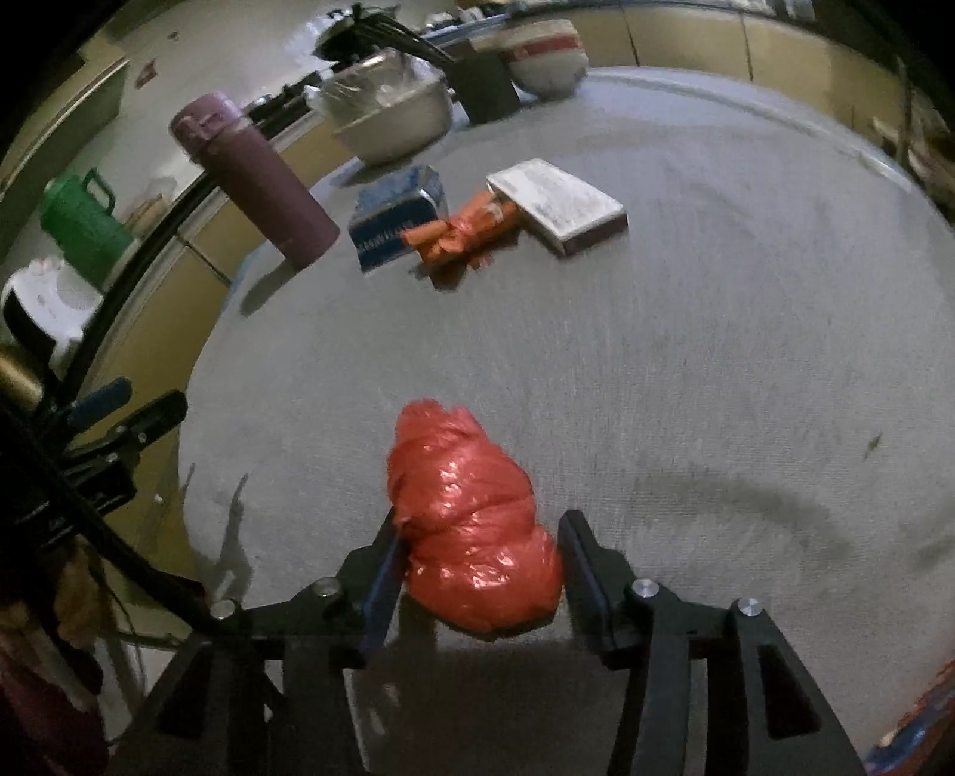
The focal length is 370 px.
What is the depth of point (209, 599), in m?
0.172
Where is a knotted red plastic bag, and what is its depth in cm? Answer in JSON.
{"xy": [485, 567], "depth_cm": 8.7}
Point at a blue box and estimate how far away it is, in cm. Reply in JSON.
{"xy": [403, 200], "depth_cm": 21.4}
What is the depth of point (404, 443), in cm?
10.7
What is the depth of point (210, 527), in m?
0.201
